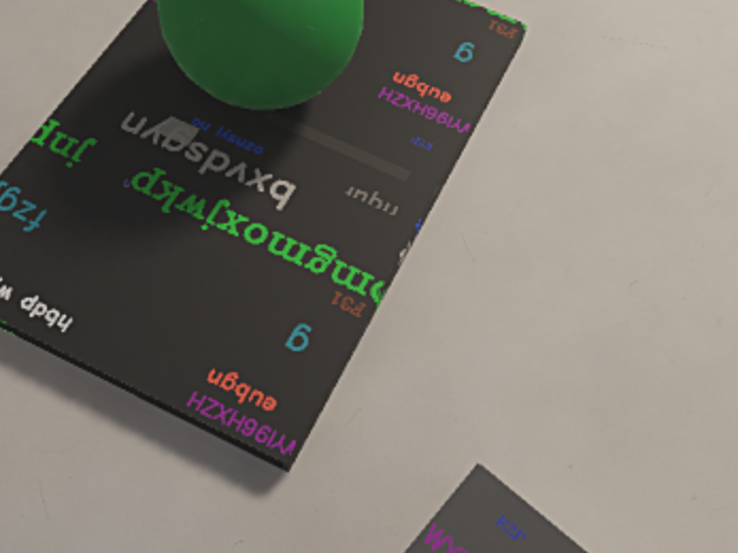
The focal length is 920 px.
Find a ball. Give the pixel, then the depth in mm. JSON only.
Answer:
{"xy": [260, 3], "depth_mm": 296}

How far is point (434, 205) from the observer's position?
35.1 cm

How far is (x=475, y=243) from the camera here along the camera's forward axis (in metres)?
0.34

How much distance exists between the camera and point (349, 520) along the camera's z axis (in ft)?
0.97

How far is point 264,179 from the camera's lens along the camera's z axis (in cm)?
34.1

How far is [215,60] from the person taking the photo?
308mm

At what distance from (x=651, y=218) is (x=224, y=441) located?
7.15 inches

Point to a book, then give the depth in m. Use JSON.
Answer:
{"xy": [228, 215], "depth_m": 0.333}

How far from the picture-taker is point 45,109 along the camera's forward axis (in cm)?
36.2

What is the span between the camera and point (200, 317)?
0.31m

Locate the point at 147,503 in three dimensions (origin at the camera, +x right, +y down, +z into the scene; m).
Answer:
(-0.070, 0.072, 0.294)

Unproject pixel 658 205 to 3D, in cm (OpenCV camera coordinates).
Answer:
(11.3, -2.8, 35.7)

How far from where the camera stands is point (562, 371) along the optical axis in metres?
0.32
